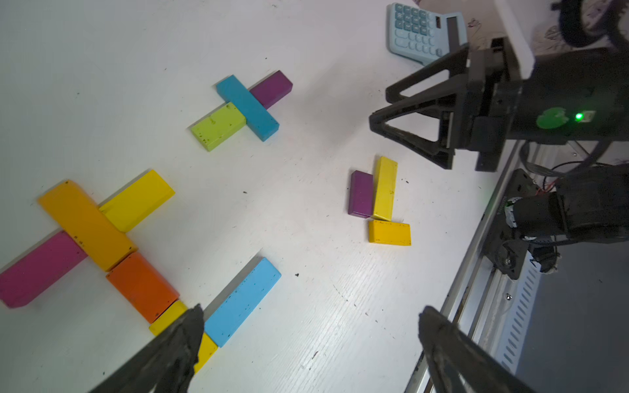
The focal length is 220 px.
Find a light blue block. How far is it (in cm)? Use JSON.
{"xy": [242, 299], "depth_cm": 23.3}
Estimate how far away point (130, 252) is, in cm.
21.9
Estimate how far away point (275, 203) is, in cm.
28.3
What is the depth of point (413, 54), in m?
0.41
